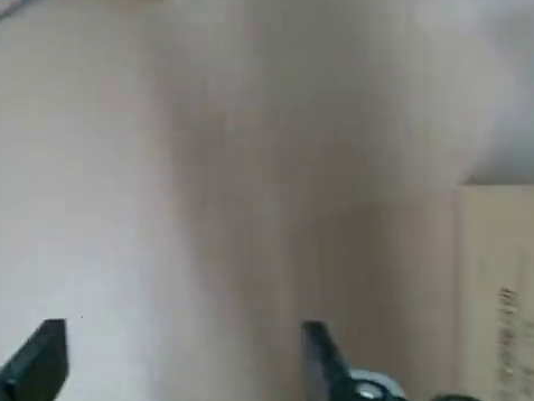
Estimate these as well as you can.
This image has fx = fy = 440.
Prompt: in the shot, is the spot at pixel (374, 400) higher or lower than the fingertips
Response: The spot at pixel (374, 400) is lower in the shot.

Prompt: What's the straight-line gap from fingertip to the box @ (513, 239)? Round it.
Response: My estimate: 17 inches.

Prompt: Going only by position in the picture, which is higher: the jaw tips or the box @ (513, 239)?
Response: The box @ (513, 239) is higher in the picture.

